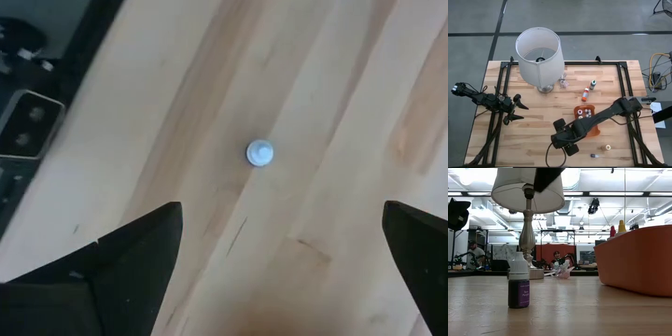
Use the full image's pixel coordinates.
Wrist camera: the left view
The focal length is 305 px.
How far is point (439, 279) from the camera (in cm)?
8.3
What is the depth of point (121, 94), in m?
0.224
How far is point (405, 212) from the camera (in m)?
0.099
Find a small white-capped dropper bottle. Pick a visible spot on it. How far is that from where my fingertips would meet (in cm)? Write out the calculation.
Where the fingertips would meet: at (291, 218), depth ≈ 10.9 cm
Small white-capped dropper bottle: at (259, 153), depth ≈ 19.2 cm
Forward = object depth - fingertip depth = 19.2 - 10.9 = 8.3 cm
Right of the fingertips ≈ -1.2 cm
Down from the fingertips ≈ -2.7 cm
Straight-line distance = √(forward² + right² + down²) = √(8.3² + (-1.2)² + (-2.7)²) = 8.8 cm
